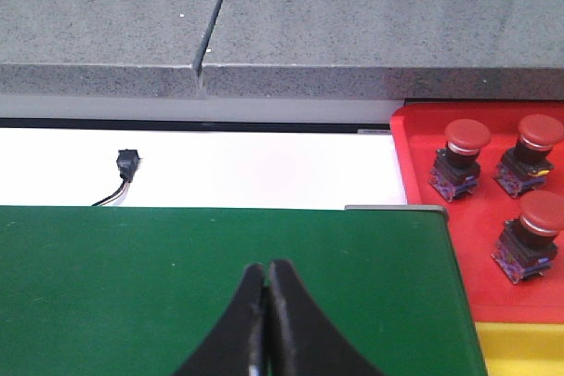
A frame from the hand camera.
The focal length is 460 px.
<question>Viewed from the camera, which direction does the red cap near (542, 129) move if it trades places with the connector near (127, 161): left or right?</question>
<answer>left</answer>
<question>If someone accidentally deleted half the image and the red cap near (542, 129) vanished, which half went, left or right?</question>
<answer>right</answer>
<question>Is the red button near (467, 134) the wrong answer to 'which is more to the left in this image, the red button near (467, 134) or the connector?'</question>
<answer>yes</answer>
